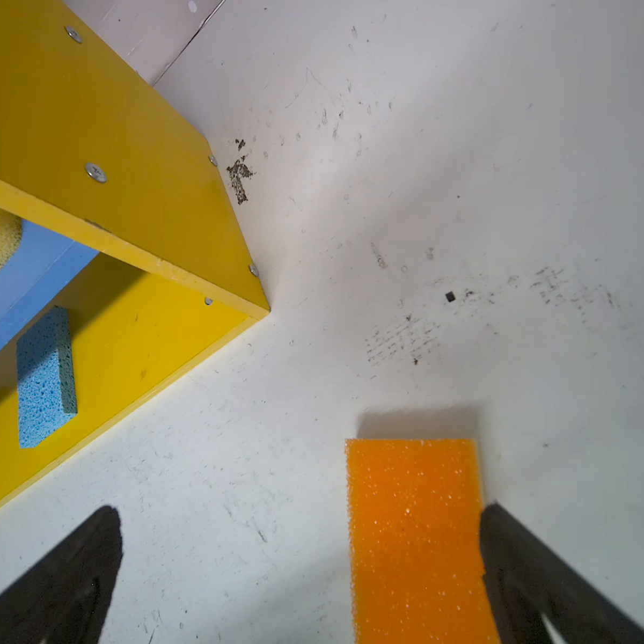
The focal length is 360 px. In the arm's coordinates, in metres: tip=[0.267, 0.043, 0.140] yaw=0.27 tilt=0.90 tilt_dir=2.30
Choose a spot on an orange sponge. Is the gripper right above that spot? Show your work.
Orange sponge: pixel (415, 535)
Going straight down, the gripper lands at: (407, 486)
Gap right in the picture ≈ 0.001 m
Gap up in the picture ≈ -0.021 m
Picture right, in the arm's axes = (cos(yaw), sin(yaw)) = (cos(0.27), sin(0.27)) = (0.964, 0.267)
Picture up, in the arm's axes = (-sin(yaw), cos(yaw)) = (-0.267, 0.964)
Move = gap right · picture right + gap up · picture up = 0.001 · (0.964, 0.267) + (-0.021) · (-0.267, 0.964) = (0.007, -0.020) m
New position = tip + move = (0.267, 0.043) + (0.007, -0.020) = (0.274, 0.023) m
Length of the move = √(0.007² + (-0.020)²) = 0.021 m
Lined up (within 0.02 m)? 0.021 ≥ 0.02, so no
